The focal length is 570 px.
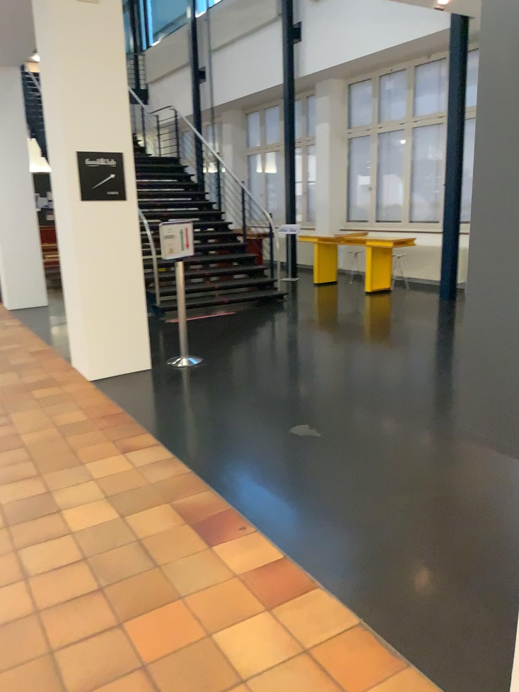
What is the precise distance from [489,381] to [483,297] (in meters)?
0.22

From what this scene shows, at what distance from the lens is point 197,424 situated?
13.6 ft

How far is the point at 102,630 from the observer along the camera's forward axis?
2.12 meters

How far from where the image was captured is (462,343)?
4.98ft

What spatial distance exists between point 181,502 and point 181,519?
0.17 metres

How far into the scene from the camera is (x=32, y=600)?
2.30m

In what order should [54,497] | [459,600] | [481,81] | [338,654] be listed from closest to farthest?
[481,81] < [338,654] < [459,600] < [54,497]

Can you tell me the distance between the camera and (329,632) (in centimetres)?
207

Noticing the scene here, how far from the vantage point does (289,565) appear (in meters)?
2.46

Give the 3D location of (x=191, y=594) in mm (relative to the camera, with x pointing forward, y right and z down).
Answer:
(2293, -265, 1023)

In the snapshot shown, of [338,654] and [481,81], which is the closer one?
[481,81]

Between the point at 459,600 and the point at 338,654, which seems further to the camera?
the point at 459,600

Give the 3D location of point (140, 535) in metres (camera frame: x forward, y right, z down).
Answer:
(2.72, -0.56, 0.93)

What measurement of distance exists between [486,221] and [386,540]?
170 centimetres

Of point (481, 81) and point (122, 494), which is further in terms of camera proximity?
point (122, 494)

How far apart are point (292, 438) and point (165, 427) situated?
94cm

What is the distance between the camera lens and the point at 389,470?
3307 mm

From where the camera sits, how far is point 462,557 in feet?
8.17

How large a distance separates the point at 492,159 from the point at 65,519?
2.53m

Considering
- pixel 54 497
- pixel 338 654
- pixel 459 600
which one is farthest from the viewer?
pixel 54 497

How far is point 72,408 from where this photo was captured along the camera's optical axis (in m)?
4.47

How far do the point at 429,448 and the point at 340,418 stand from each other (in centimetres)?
71

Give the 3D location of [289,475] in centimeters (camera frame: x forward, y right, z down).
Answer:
(329, 18, 79)
